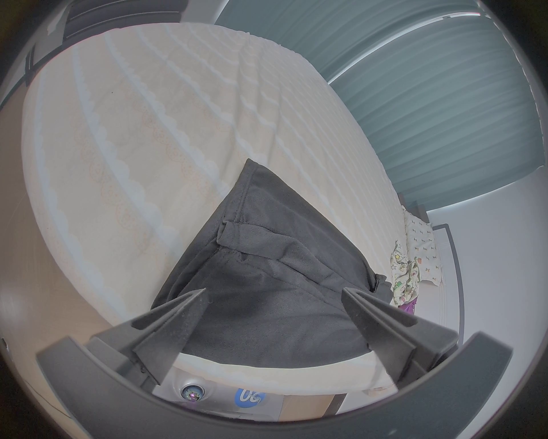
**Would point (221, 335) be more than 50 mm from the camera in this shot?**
yes

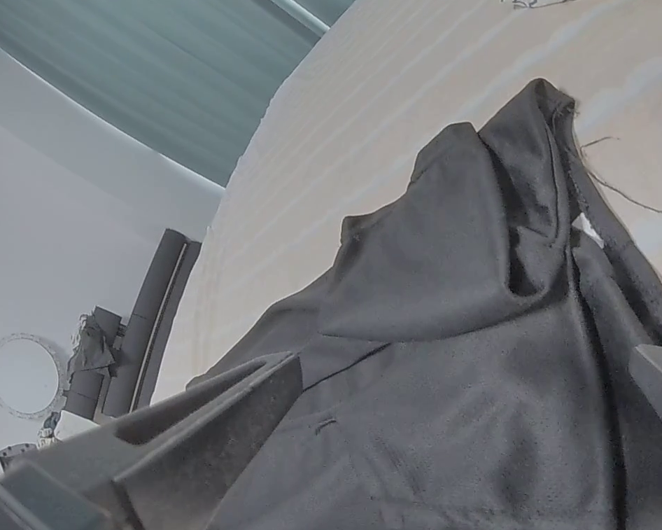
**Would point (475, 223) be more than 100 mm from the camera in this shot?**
yes

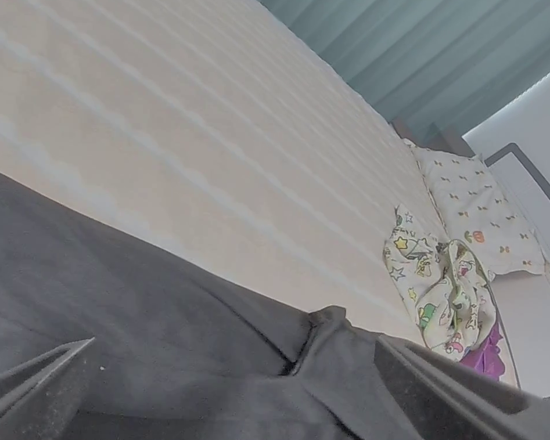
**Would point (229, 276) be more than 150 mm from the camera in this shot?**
yes

